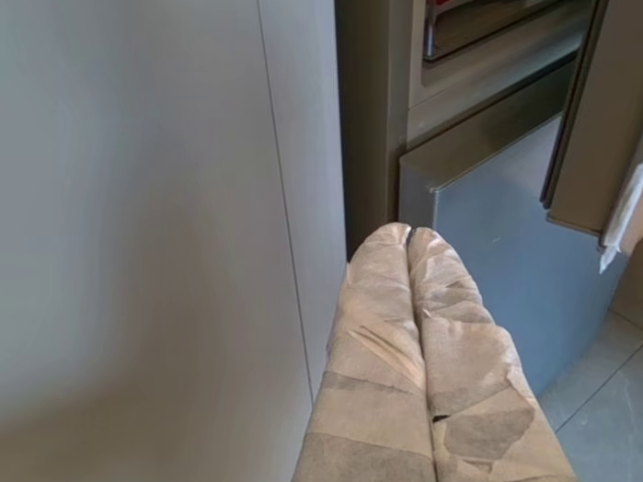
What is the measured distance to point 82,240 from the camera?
1.262ft

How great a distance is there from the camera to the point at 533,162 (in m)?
0.601

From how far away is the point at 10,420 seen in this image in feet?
1.362

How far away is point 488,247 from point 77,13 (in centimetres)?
45.8

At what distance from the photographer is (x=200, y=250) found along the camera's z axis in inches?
18.16

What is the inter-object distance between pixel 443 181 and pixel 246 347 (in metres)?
0.238

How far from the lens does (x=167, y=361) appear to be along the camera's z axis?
0.498 metres

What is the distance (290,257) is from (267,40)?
20.1 centimetres

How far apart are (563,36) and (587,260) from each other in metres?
0.400

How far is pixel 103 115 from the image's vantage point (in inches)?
13.97

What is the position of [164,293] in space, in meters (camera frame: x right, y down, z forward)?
(-0.118, 0.041, 0.457)

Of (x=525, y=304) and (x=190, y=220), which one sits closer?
(x=190, y=220)

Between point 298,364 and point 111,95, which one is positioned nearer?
point 111,95

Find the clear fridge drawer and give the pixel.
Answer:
[500, 8]

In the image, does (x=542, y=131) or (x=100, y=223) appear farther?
(x=542, y=131)

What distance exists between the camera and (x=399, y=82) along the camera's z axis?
0.502 m

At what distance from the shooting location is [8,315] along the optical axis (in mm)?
375

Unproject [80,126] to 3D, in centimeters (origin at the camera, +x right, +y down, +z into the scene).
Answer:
(-13.5, -6.4, 34.8)
